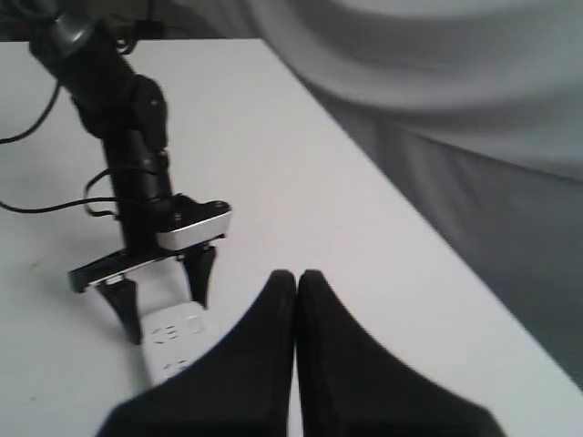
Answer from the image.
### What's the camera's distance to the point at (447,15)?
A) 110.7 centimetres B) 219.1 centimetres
A

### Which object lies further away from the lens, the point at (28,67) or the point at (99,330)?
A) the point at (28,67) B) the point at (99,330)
A

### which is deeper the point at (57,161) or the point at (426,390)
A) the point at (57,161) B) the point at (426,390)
A

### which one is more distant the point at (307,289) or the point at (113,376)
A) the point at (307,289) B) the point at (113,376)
B

